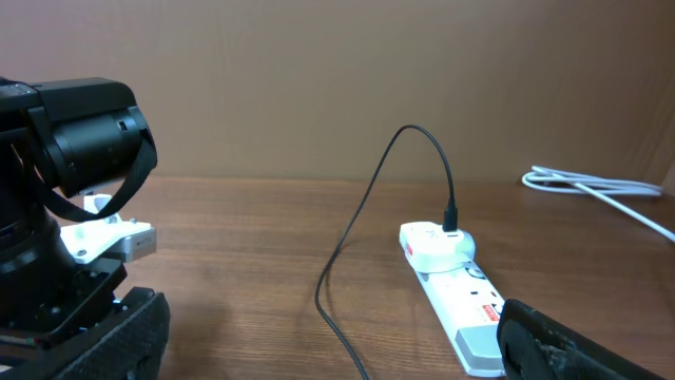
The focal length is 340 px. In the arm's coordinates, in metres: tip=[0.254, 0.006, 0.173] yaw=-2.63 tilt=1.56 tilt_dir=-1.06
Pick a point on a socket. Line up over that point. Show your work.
Socket: at (454, 285)
Spot straight below the gripper: below the image
Error right in the image: about 0.120 m
Error up in the image: about 0.199 m
Image right, in the arm's axes = (cos(yaw), sin(yaw)) = (cos(-2.63), sin(-2.63)) = (-0.872, -0.490)
Image up, in the arm's axes = (-sin(yaw), cos(yaw)) = (0.490, -0.872)
Move = error right * image right + error up * image up = 0.120 * (-0.872, -0.490) + 0.199 * (0.490, -0.872) = (-0.007, -0.232) m
Target = tip + move = (0.254, 0.006) + (-0.007, -0.232) = (0.247, -0.226) m
Length of the move = sqrt((-0.007)^2 + (-0.232)^2) = 0.232 m
Lined up to begin with (within 0.02 m)? 0.232 >= 0.02, so no
